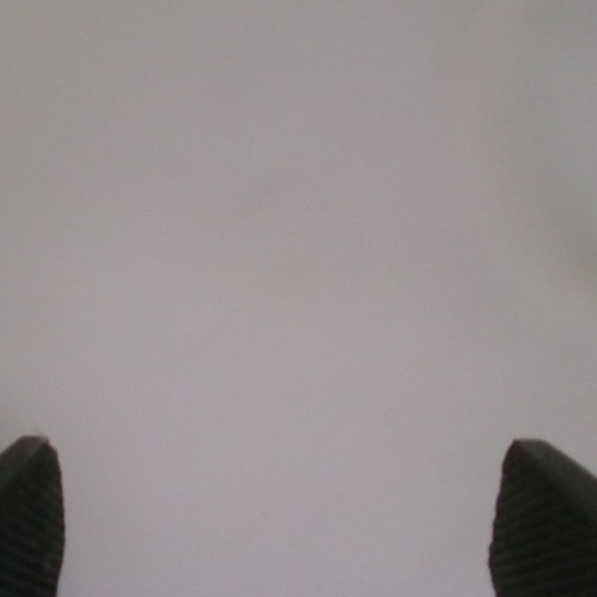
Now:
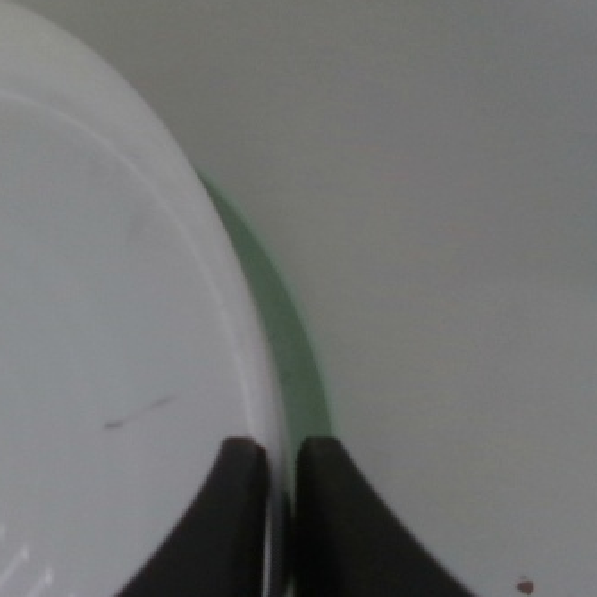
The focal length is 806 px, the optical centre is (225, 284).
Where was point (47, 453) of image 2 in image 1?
out of view
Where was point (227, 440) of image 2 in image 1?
on the gripper
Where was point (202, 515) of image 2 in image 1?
on the gripper
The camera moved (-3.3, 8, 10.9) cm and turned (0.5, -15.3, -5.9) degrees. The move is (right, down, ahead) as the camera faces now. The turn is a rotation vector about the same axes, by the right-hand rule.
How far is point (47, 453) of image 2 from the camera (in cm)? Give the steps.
Match in image 1: out of view, so can't triangulate
Depth by eye ≈ 16.6 cm
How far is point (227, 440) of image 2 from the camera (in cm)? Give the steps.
Match in image 1: it moves with the camera, so can't triangulate
Depth by eye ≈ 11.7 cm
